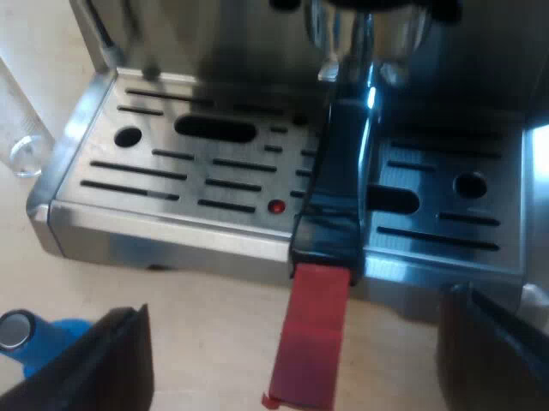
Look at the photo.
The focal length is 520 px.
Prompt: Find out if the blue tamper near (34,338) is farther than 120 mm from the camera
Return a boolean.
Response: true

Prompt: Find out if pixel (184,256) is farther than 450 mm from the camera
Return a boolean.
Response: false

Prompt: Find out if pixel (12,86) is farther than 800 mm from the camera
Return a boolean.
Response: false

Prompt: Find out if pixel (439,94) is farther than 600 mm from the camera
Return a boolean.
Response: false

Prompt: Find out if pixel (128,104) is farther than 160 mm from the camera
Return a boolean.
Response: true

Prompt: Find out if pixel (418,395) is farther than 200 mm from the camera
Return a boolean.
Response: true

